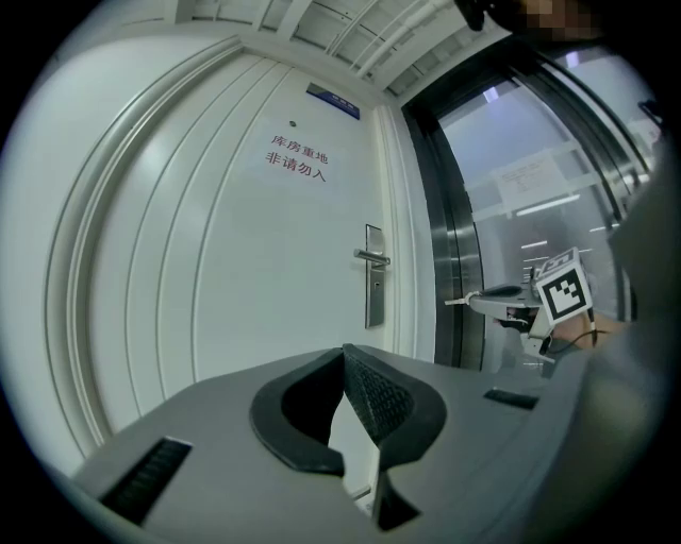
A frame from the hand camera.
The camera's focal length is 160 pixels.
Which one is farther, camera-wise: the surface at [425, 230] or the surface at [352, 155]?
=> surface at [425, 230]
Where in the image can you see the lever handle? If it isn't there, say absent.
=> [371, 255]
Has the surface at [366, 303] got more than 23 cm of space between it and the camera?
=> yes
